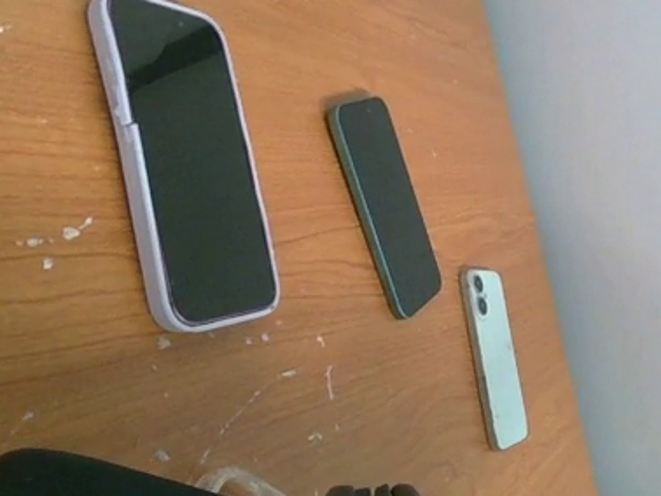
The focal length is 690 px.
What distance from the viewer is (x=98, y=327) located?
26.7 cm

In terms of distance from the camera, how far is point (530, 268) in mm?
692

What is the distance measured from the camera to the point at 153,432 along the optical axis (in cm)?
27.6

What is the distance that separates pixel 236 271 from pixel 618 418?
1.883 ft

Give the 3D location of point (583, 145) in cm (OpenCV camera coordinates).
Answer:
(27.8, -11.2, 74.5)

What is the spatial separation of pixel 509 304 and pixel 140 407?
1.392ft

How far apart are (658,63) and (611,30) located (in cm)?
6.3

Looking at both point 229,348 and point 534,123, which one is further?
point 534,123

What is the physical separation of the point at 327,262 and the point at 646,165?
0.463 metres

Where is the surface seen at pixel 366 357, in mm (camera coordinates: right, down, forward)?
(22, 67, 414)

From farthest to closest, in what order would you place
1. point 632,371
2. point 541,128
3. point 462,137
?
point 541,128 > point 632,371 > point 462,137

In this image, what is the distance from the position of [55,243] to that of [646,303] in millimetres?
634

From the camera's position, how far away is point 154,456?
274mm

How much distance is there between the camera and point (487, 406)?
1.732 feet

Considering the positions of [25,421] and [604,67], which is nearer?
[25,421]

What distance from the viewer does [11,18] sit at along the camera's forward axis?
27.0 centimetres

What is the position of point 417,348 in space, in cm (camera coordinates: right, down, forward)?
(6.0, 6.9, 46.7)

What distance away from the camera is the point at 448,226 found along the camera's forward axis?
0.553 metres

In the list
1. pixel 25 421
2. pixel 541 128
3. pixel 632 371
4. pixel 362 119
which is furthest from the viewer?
pixel 541 128

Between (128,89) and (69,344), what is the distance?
0.110m

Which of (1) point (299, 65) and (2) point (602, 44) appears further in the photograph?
(2) point (602, 44)

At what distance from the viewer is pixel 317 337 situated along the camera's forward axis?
0.378m

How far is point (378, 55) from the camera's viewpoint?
52.1 centimetres
